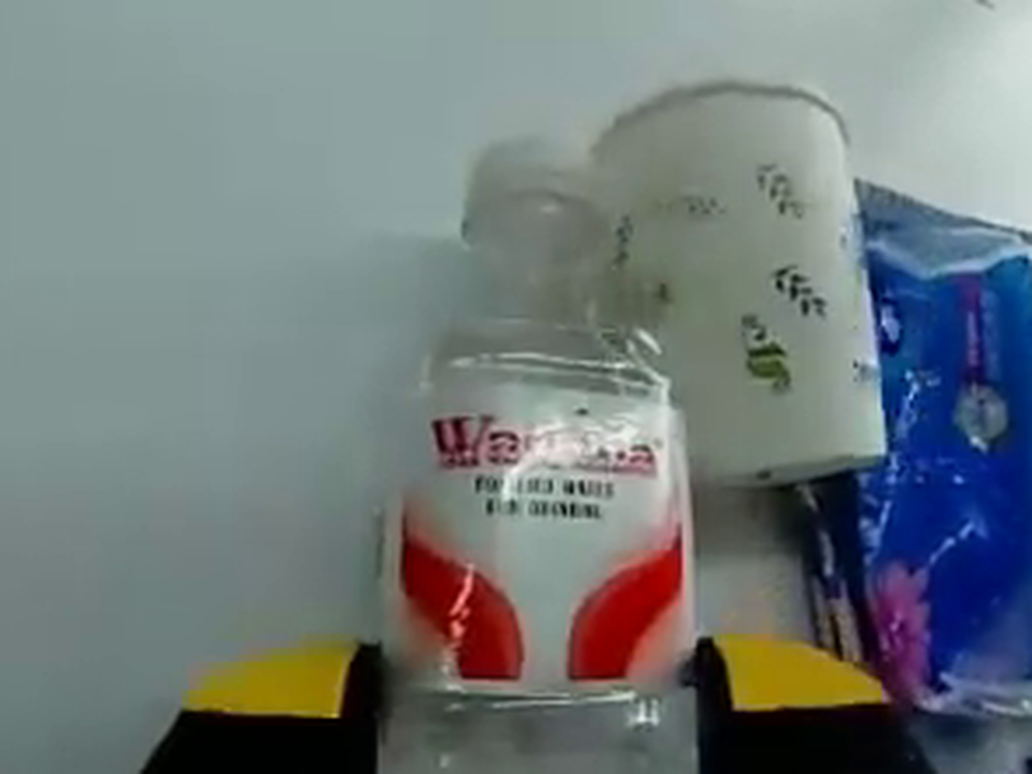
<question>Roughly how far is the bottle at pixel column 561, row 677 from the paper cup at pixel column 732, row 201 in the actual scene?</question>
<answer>roughly 96 mm</answer>
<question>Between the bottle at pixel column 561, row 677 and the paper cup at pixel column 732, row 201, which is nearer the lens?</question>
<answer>the bottle</answer>
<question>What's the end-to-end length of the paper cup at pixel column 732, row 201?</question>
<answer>roughly 83 mm</answer>
